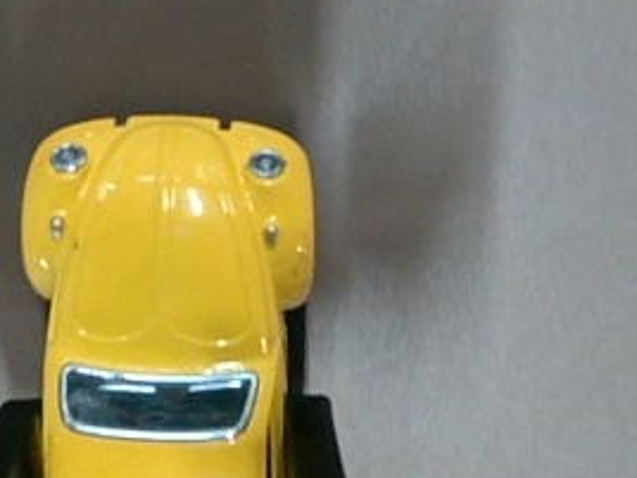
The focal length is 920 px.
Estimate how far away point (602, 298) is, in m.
0.161
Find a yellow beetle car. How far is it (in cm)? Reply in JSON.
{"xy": [158, 424], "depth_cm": 12.2}
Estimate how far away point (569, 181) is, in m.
0.157
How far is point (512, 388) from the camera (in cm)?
16.5
